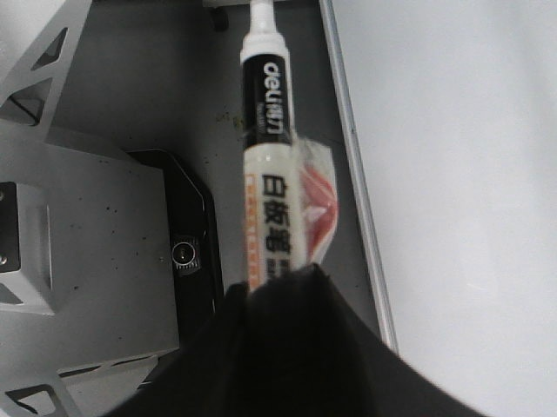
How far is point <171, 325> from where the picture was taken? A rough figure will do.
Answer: 0.85 meters.
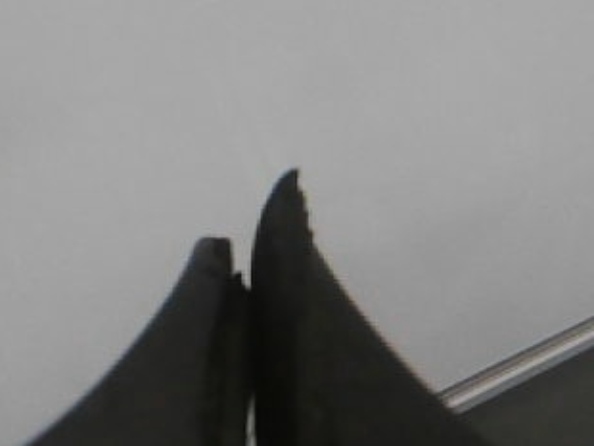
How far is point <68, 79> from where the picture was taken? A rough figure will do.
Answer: 0.37 meters.
